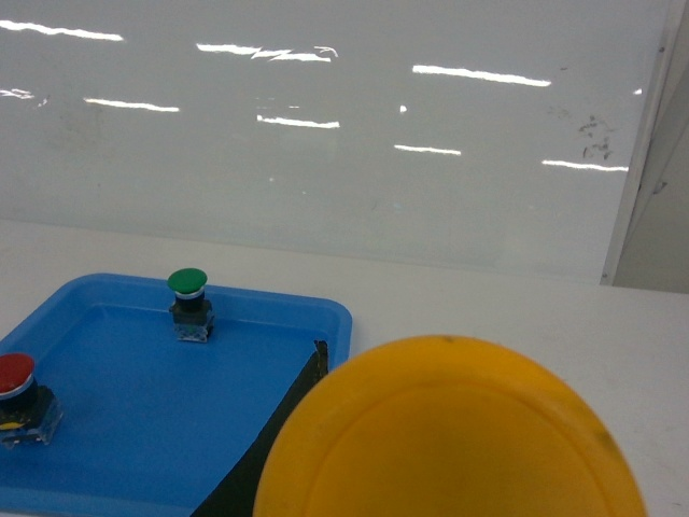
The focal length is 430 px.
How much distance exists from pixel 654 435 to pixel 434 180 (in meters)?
0.40

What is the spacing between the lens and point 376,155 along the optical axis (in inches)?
24.43

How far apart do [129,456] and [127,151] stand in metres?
0.46

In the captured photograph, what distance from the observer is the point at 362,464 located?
68mm

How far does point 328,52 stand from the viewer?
586 mm

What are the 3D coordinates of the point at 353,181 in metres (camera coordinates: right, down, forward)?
(0.002, -0.130, 0.632)

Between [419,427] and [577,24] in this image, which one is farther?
[577,24]

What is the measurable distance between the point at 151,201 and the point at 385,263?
0.37m

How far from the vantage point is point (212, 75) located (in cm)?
60.2

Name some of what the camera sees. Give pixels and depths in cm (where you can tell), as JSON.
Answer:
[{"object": "yellow button", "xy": [452, 421], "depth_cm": 7.2}, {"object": "red button", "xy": [12, 374]}]

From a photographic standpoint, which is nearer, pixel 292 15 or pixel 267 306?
pixel 267 306

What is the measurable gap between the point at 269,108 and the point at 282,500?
613mm

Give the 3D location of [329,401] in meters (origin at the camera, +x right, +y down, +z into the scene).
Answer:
(-0.004, 0.022, 0.074)

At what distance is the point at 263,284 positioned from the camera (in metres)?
0.56

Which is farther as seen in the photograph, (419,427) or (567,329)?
(567,329)

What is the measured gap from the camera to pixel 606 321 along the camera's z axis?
22.32 inches

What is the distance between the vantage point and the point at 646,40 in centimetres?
57.0

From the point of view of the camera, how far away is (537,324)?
0.55m
